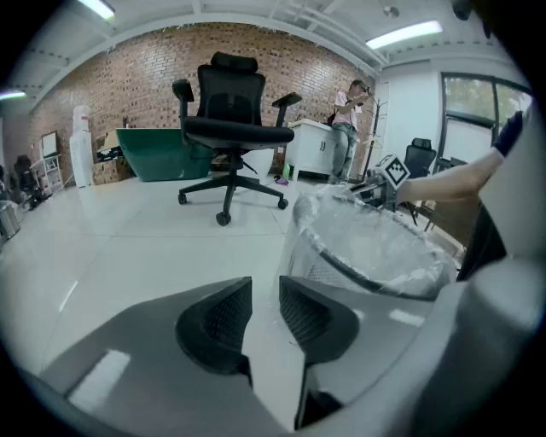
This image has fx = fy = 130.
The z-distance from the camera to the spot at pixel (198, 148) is 1132 millimetres.
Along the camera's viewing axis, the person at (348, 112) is 1228 millimetres out.
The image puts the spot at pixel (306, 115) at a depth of 1692 millimetres.
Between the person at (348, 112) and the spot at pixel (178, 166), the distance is 2127 millimetres.
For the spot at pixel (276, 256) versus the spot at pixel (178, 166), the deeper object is the spot at pixel (178, 166).
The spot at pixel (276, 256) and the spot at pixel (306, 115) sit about 2223 millimetres from each other.
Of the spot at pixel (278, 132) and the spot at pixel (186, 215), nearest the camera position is the spot at pixel (278, 132).
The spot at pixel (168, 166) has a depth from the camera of 1091 millimetres.
